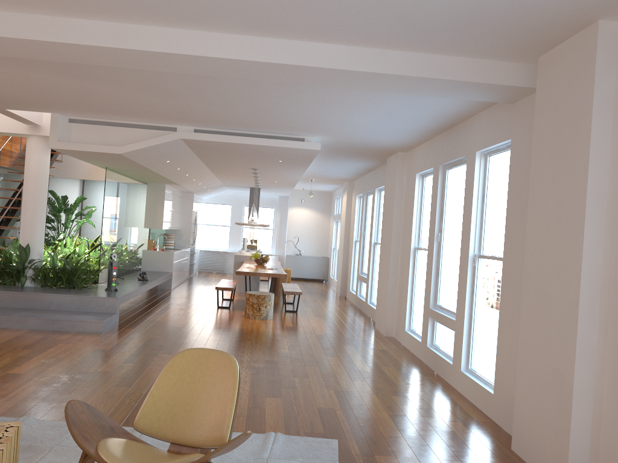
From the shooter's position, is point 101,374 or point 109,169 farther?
point 109,169

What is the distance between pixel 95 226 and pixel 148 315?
480cm

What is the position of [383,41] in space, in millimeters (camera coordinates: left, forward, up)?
(-516, 3706, 1318)

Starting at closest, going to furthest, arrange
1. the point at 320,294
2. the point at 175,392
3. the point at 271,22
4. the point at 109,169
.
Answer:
the point at 175,392, the point at 271,22, the point at 109,169, the point at 320,294

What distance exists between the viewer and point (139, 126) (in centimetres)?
696

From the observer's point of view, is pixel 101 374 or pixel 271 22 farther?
pixel 101 374

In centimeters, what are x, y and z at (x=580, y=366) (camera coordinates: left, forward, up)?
(-159, 312, -79)

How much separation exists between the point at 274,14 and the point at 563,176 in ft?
6.86

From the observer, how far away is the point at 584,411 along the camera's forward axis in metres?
3.13

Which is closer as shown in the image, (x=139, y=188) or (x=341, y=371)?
(x=341, y=371)

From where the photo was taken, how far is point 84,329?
6662mm

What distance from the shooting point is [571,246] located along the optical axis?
325cm

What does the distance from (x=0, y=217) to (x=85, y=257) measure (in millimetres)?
1419

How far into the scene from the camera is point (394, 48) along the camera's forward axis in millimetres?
3834

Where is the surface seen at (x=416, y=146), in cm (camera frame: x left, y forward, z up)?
(-146, 723, 115)

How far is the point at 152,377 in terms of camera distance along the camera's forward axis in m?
4.93

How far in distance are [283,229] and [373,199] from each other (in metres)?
7.13

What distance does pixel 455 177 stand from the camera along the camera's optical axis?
593cm

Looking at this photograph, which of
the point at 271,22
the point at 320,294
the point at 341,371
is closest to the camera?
the point at 271,22

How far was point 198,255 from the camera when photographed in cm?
1608

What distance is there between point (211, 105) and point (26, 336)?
3464mm

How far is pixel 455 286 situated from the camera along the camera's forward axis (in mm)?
5679

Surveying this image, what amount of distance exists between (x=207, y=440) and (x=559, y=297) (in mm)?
2263
